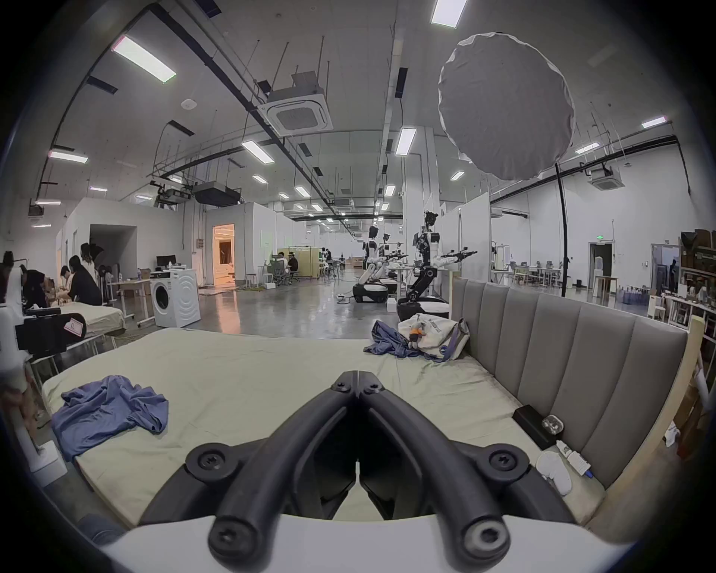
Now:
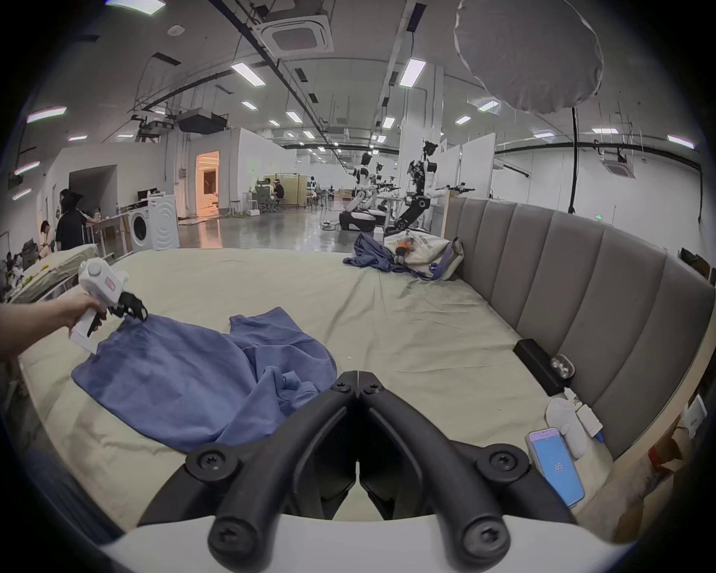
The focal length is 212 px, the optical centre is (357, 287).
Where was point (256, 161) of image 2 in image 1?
[269, 234]
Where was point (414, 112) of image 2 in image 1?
[412, 177]
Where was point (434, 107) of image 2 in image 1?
[429, 170]
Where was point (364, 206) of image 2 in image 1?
[376, 277]
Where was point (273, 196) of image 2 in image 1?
[288, 269]
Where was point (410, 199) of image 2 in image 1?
[418, 270]
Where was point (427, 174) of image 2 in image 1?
[432, 244]
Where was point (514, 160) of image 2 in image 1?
[511, 205]
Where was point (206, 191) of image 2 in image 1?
[222, 261]
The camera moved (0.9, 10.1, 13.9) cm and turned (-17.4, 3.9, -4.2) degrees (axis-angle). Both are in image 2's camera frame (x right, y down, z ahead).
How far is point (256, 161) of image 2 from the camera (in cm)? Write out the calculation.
Match in image 1: (269, 234)
Lens distortion: too large to triangulate
Depth by eye ~ 604.2 cm
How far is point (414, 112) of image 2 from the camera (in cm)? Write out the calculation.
Match in image 1: (412, 177)
Lens distortion: too large to triangulate
Depth by eye ~ 453.7 cm
